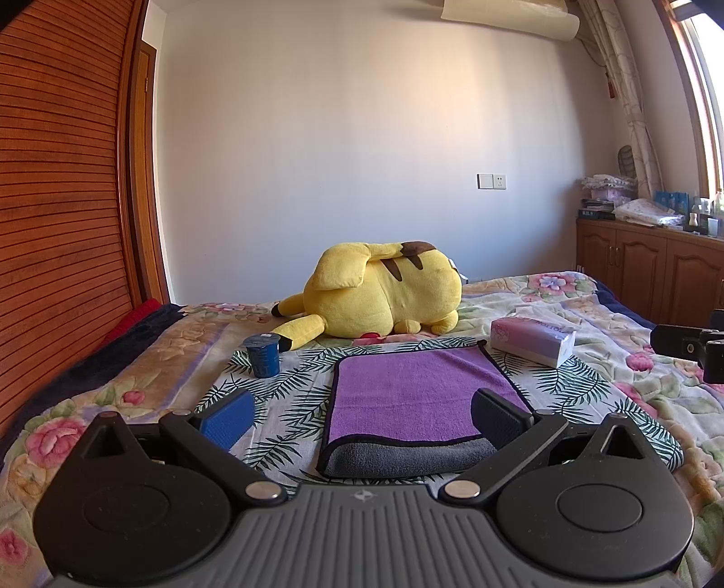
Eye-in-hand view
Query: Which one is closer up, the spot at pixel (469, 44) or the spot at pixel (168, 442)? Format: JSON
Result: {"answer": "spot at pixel (168, 442)"}
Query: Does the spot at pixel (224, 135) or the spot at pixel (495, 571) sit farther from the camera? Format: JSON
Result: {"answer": "spot at pixel (224, 135)"}
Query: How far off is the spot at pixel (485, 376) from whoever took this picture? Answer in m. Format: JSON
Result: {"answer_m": 0.52}
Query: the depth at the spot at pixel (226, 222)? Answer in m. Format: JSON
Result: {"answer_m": 1.70}
